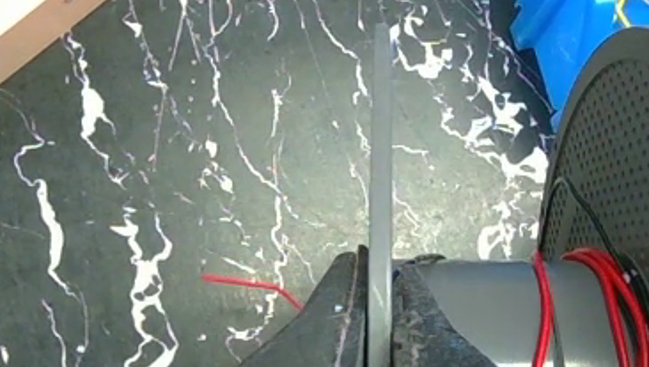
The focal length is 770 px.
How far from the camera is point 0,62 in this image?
0.42m

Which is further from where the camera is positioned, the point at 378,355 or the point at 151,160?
the point at 151,160

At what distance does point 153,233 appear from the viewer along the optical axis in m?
0.42

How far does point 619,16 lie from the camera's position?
1.463 feet

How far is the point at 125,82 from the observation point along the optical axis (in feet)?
1.43

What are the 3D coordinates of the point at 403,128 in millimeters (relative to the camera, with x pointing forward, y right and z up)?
(436, 46, 31)

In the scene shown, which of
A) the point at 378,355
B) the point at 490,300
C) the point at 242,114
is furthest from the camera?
the point at 242,114

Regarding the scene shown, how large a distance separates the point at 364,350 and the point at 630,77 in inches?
4.10

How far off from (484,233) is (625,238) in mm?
249

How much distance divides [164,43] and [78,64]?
4.8 cm

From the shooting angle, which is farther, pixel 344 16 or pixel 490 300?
pixel 344 16

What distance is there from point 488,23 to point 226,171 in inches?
7.01

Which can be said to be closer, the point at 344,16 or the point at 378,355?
the point at 378,355

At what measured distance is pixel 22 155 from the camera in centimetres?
42.4

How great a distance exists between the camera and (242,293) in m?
0.41

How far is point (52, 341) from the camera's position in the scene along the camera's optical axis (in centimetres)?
40.2

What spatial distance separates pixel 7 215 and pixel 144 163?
0.07 metres

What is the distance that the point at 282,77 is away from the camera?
440 mm

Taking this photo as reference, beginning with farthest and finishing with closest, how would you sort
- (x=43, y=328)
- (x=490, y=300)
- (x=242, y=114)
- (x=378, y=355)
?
(x=242, y=114) → (x=43, y=328) → (x=490, y=300) → (x=378, y=355)

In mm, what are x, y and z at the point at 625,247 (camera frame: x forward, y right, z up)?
(176, 71, -15)

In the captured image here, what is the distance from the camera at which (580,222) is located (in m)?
0.20

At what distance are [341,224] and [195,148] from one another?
0.09 m

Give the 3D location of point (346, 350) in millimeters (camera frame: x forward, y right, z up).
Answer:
(99, 3, -21)
